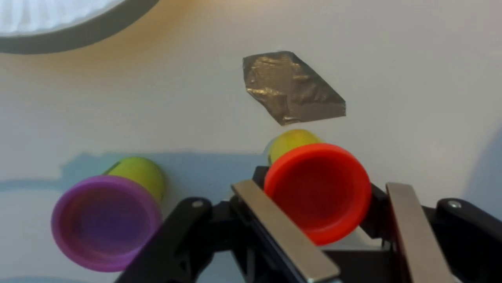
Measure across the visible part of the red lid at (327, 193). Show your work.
Actual size ≈ 4.6 cm
Endpoints: (288, 152), (358, 225)
Apparent size = sqrt((358 - 288)^2 + (225 - 152)^2) = 101 px
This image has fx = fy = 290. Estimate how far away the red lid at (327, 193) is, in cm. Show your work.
Depth = focal length * actual size / apparent size = 290 * 4.6 / 101 = 13.2 cm
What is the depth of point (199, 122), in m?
0.184
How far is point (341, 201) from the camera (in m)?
0.135
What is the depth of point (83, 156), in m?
0.183
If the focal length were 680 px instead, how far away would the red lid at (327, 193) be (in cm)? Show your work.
Depth = focal length * actual size / apparent size = 680 * 4.6 / 101 = 31.0 cm
